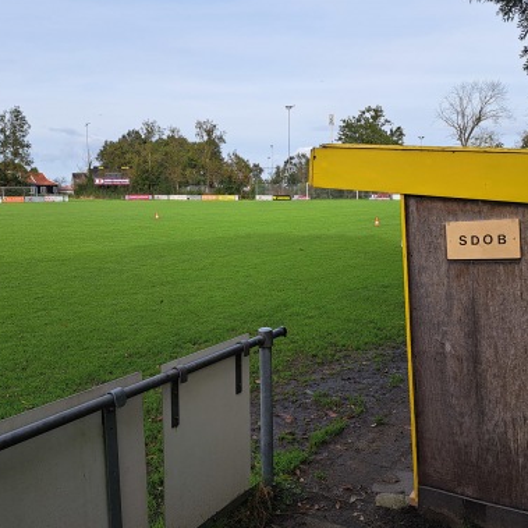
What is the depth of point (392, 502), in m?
3.641
